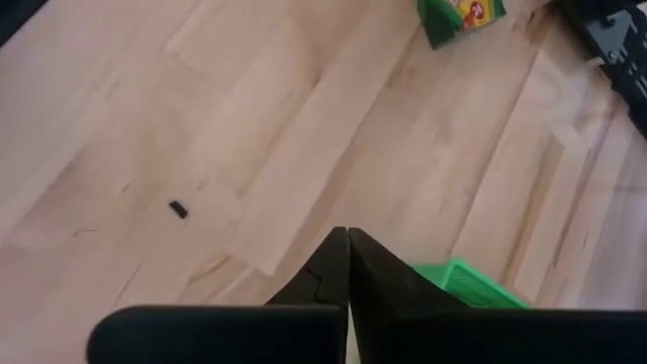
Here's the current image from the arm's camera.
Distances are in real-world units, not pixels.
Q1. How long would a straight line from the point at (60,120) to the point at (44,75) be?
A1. The distance is about 2.5cm.

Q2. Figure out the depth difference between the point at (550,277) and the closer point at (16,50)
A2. Something like 18.4cm.

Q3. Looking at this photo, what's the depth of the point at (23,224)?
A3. It's 17.3cm away.

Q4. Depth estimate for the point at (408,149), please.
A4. Close to 28.0cm.

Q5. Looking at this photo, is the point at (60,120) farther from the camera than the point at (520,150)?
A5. No

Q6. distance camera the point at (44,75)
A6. That's 17.8cm.

